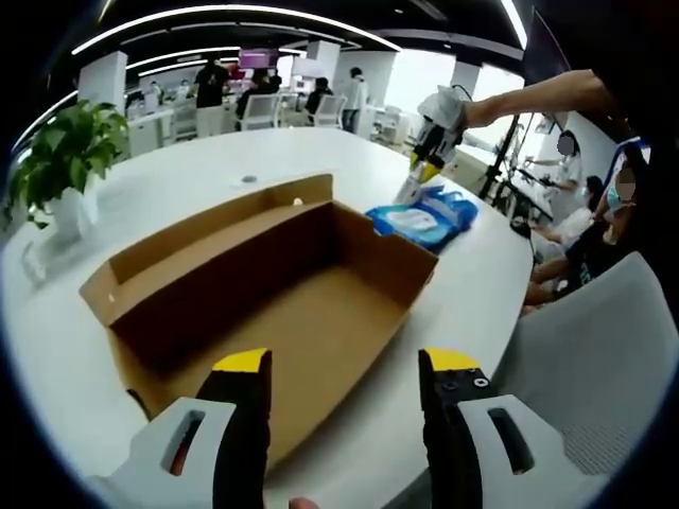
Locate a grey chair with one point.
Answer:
(605, 361)

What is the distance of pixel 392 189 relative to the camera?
57.9cm

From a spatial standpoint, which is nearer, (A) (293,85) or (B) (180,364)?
(B) (180,364)

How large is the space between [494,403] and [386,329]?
0.661 feet

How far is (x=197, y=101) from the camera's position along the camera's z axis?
1696 mm

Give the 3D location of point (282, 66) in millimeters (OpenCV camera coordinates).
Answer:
(-1367, -3962, 3384)

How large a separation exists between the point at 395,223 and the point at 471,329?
0.688 ft

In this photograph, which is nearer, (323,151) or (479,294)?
(479,294)

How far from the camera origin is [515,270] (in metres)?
0.410

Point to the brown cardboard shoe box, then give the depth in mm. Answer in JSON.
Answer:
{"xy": [265, 309], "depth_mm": 243}

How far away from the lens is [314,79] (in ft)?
10.182

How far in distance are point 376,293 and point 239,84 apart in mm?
3738

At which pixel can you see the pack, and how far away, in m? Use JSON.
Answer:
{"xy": [424, 217], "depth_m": 0.405}

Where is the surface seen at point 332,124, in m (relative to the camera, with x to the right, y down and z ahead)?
(-0.221, -1.944, 3.002)

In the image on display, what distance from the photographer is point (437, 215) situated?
1.406 feet

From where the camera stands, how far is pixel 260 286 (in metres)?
0.247

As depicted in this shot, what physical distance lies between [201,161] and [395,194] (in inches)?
23.18

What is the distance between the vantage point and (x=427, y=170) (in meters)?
0.407

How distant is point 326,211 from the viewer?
0.914ft

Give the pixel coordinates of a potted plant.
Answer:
(64,159)

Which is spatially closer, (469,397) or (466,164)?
(469,397)
